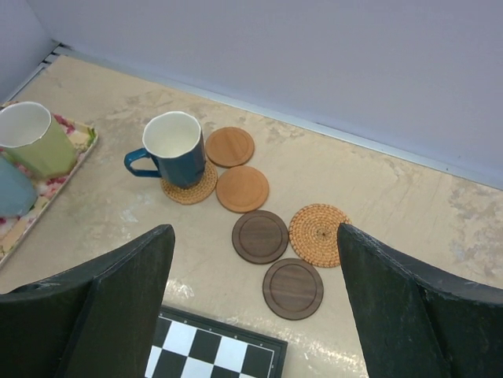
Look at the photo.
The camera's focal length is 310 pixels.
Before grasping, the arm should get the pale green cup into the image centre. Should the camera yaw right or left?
Left
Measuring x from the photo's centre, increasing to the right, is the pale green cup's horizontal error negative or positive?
Negative
